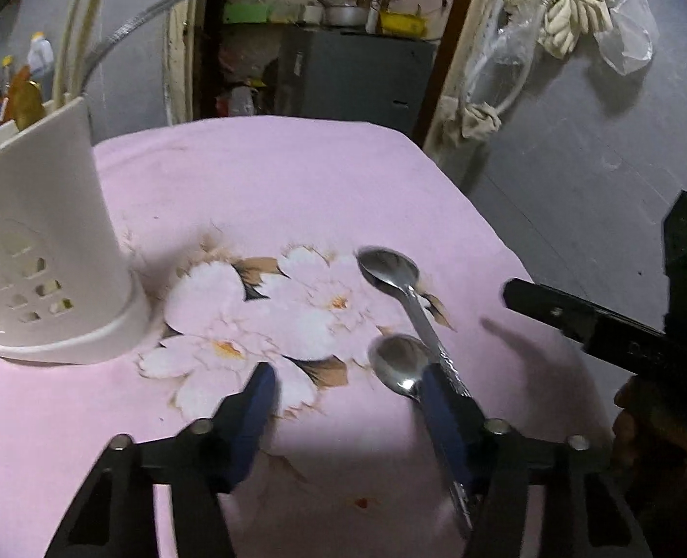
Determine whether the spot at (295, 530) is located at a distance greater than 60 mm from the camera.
yes
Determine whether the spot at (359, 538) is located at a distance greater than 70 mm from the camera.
yes
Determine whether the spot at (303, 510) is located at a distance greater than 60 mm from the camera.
yes
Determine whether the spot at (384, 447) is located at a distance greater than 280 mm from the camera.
no
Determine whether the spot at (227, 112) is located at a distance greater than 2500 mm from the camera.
no
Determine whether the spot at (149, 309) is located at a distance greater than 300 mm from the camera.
no
